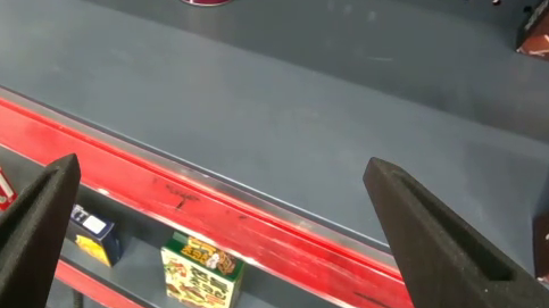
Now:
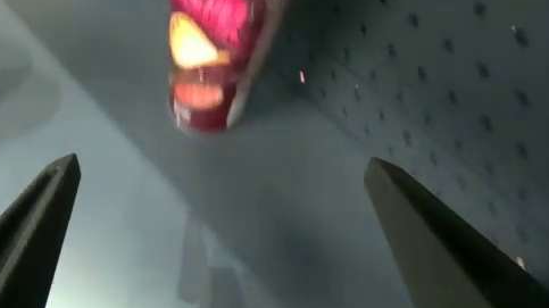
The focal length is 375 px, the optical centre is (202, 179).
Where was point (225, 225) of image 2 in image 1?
[267, 40]
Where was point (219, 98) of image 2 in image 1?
out of view
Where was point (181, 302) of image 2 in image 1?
[264, 91]
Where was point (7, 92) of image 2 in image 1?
[30, 17]
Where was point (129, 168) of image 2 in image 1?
[166, 30]
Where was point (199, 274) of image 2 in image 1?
[266, 71]
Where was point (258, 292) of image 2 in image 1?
[320, 68]
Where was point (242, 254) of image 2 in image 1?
[292, 52]
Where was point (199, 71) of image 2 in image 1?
out of view
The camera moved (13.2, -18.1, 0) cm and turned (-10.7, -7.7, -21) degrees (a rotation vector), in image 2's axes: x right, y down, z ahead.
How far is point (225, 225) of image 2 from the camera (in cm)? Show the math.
Match in image 1: (267, 40)
Lens distortion: small
Without the rotation = (267, 40) rotated by (10.7, 7.7, 21) degrees = (394, -5)
Shift in y = -5 − 225 = -230 px
Pixels from centre = -5 − 179 = -184 px
Depth = (focal length × move down − pixels from centre × move ahead) / shift = (375 × (-18.1) − (-184) × 0) / (-230) = (-6787.5 − 0) / (-230) = -6787.5 / (-230) = 29.5 cm
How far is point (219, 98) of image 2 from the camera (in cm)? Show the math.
Match in image 1: out of view, so can't triangulate
Estimated depth ≈ 27.5 cm
